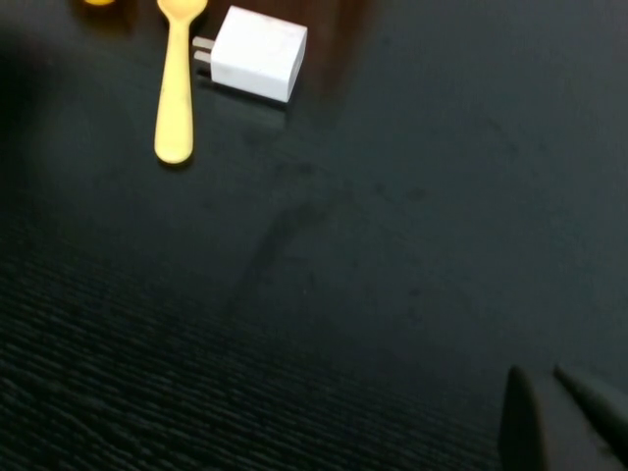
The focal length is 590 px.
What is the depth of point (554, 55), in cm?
46.3
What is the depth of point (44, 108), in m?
0.377
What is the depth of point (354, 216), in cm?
37.8
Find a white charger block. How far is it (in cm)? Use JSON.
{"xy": [258, 51], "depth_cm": 38.4}
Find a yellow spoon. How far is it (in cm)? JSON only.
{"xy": [175, 122], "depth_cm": 37.5}
